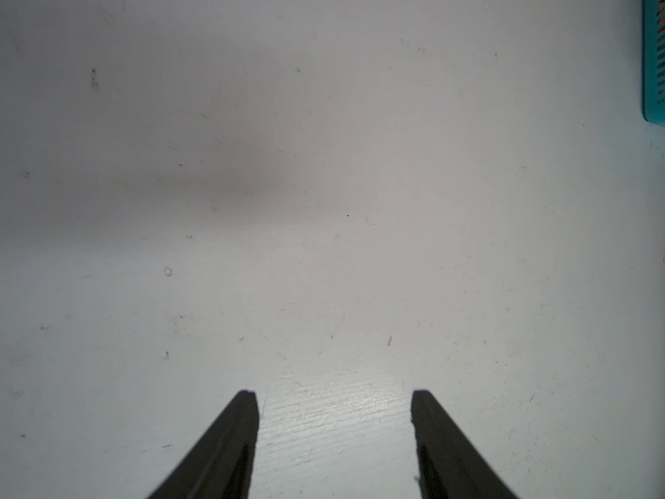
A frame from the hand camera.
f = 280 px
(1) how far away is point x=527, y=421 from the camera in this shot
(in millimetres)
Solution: I'd estimate 289 mm.
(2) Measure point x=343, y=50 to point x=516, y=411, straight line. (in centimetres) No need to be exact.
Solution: My estimate is 35 cm.
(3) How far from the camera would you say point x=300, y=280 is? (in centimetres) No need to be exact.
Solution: Point x=300, y=280 sits about 20 cm away.
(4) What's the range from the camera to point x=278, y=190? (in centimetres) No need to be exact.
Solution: Somewhere near 20 cm.
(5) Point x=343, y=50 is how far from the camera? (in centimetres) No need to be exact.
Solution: Estimated at 21 cm.
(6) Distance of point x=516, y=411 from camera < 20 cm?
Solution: No
